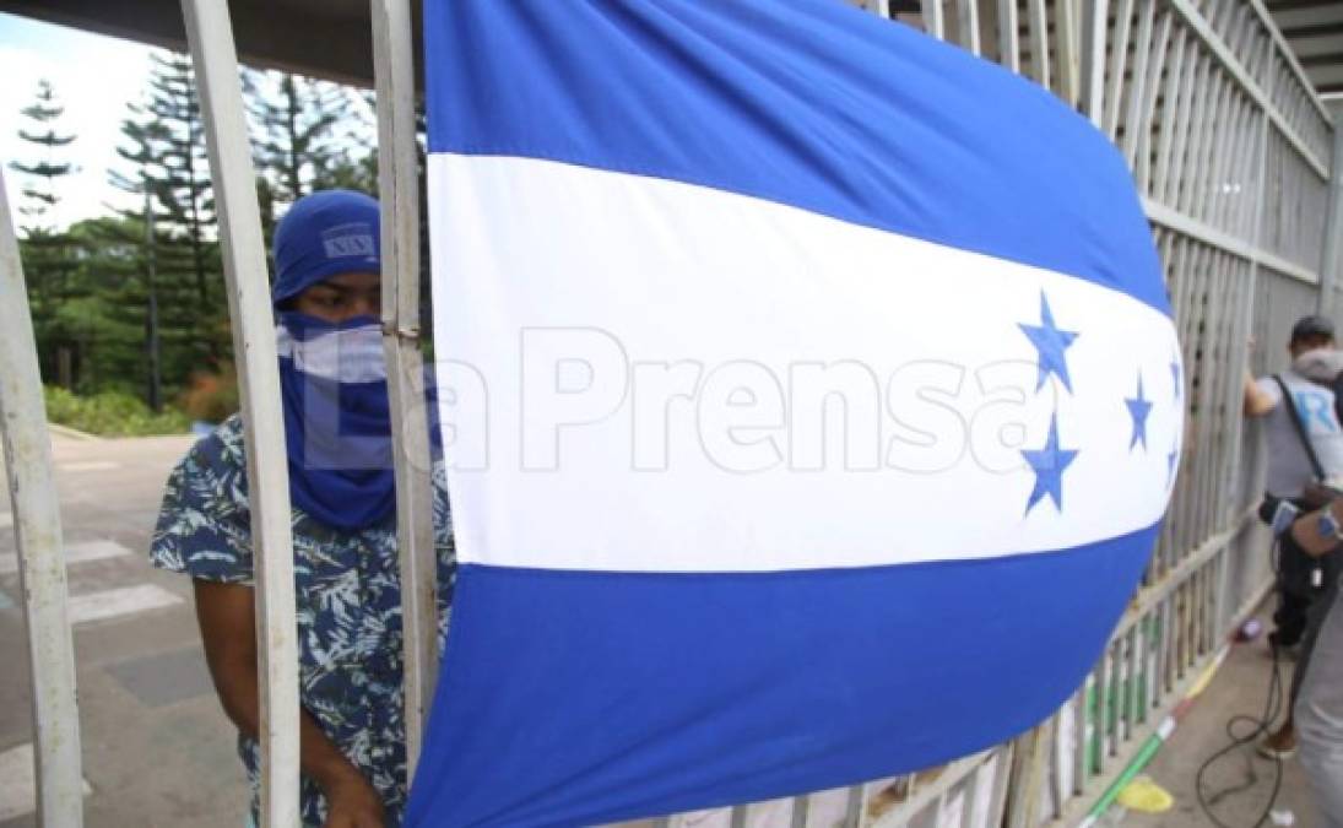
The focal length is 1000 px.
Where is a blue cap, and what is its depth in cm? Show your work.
Pixel: (325, 241)
Edge pixels: (271, 288), (377, 204)
Size in the image = sqrt((377 - 271)^2 + (288 - 204)^2) = 135 px
Real size: about 22.5 cm
Distance from the camera = focal length * real size / size in the image = 1000 * 22.5 / 135 = 166.7 cm
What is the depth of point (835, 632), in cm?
160.1
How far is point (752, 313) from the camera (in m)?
1.483
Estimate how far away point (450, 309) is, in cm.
127.6
